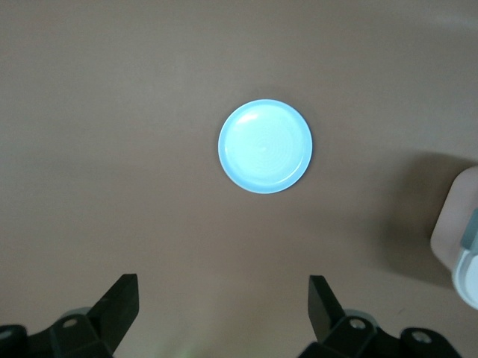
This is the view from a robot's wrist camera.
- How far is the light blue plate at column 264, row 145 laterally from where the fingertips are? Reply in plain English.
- The side offset from the fingertips to the light blue plate at column 264, row 145 works out to 6 cm to the right.
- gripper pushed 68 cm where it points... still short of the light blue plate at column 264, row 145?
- no
